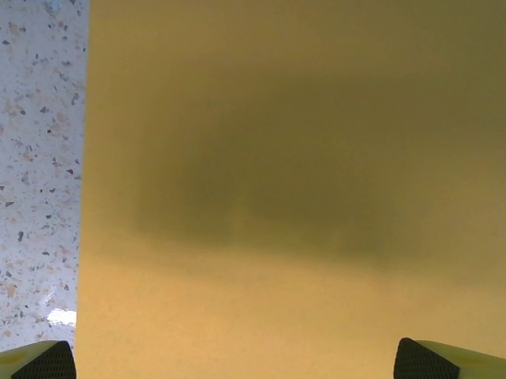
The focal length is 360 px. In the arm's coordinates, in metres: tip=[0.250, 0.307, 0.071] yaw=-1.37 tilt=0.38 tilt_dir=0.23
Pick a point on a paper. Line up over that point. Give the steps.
Paper: pixel (303, 191)
Spot straight below the gripper: (236, 294)
Offset right in the picture ≈ 0.028 m
Offset up in the picture ≈ 0.043 m
Picture right, in the arm's axes = (cos(yaw), sin(yaw)) = (cos(-1.37), sin(-1.37)) = (0.199, -0.980)
Picture up, in the arm's axes = (-sin(yaw), cos(yaw)) = (0.980, 0.199)
Move = offset right × picture right + offset up × picture up = 0.028 × (0.199, -0.980) + 0.043 × (0.980, 0.199) = (0.048, -0.019) m
New position = tip + move = (0.250, 0.307) + (0.048, -0.019) = (0.298, 0.288) m
Length of the move = √(0.048² + (-0.019)²) = 0.052 m
Lined up before the move (within 0.02 m)? 0.052 ≥ 0.02, so no
